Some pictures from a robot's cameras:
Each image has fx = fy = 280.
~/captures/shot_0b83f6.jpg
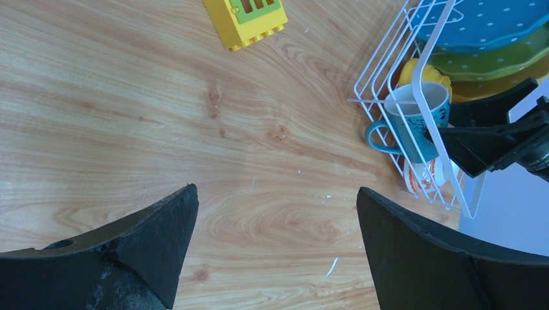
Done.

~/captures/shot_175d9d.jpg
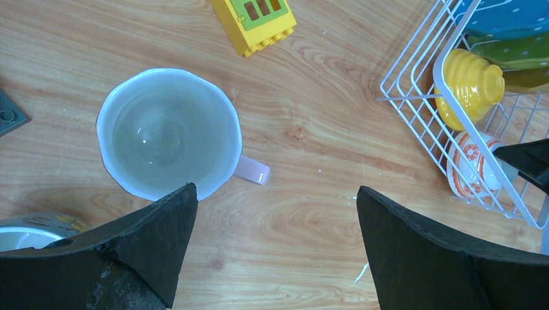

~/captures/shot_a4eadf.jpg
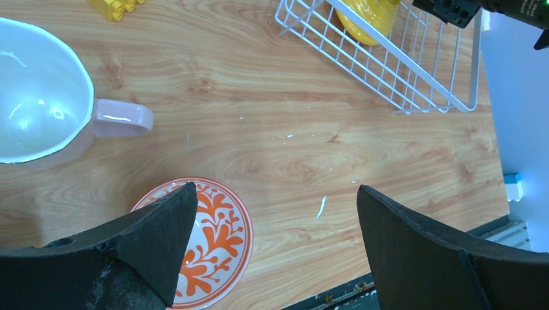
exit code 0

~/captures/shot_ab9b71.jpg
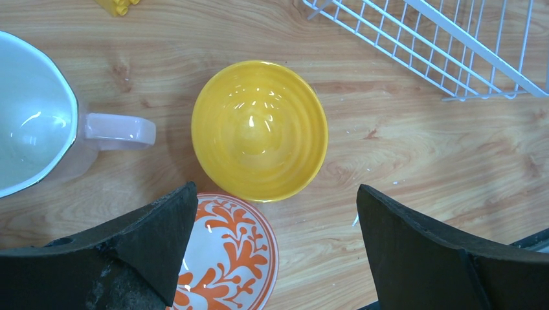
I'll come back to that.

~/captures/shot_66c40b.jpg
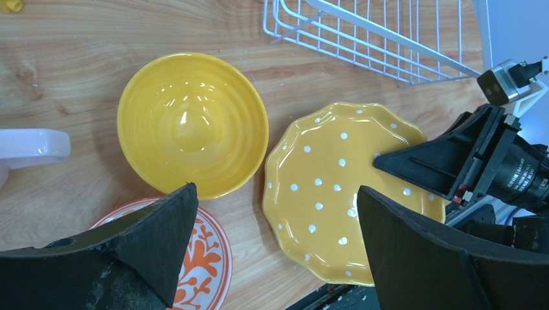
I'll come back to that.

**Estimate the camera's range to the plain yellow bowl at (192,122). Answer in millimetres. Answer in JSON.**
{"result_mm": 260}

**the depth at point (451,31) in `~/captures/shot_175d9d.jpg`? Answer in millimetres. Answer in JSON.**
{"result_mm": 452}

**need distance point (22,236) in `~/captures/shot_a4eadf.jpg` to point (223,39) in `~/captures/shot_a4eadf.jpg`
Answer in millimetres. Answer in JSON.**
{"result_mm": 276}

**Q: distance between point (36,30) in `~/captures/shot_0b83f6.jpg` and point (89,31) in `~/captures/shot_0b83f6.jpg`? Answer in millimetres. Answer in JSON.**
{"result_mm": 30}

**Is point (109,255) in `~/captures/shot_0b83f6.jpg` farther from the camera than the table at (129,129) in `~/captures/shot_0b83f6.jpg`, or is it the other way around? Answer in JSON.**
{"result": "table at (129,129) in `~/captures/shot_0b83f6.jpg`"}

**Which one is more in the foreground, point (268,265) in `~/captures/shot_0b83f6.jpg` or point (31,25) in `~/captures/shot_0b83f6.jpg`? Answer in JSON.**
{"result": "point (31,25) in `~/captures/shot_0b83f6.jpg`"}

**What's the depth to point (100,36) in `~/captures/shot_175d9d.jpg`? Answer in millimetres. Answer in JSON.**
{"result_mm": 243}

